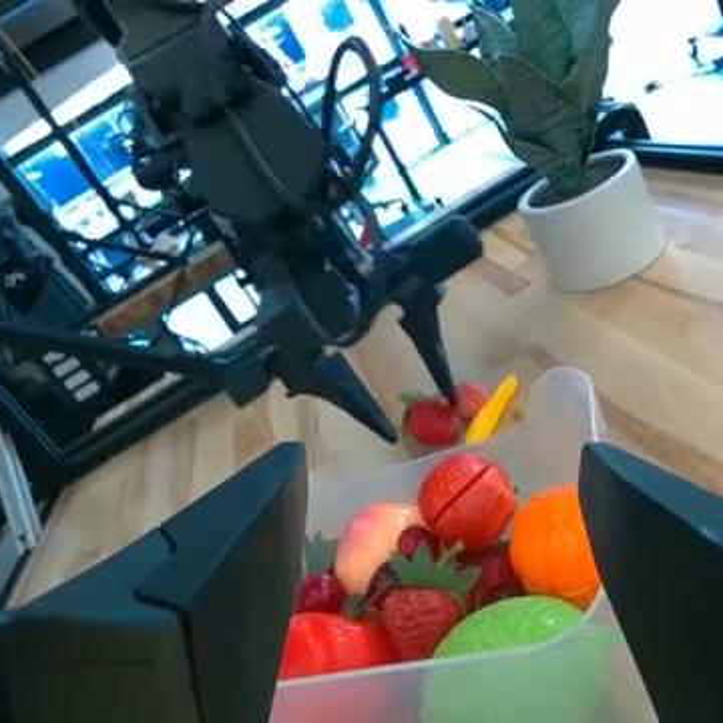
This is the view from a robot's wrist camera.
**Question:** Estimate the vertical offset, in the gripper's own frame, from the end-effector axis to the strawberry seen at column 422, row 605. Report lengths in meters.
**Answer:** It's 0.132m down.

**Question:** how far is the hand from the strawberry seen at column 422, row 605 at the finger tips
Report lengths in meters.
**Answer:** That's about 0.177m.

